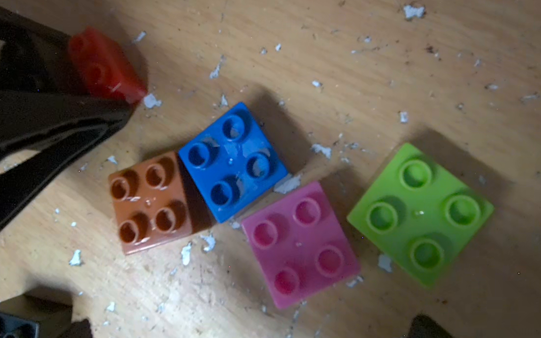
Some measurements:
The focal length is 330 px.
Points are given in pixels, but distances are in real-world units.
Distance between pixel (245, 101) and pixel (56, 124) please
7.3 centimetres
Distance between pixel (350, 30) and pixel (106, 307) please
15.7 centimetres
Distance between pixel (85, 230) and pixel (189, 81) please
8.3 centimetres
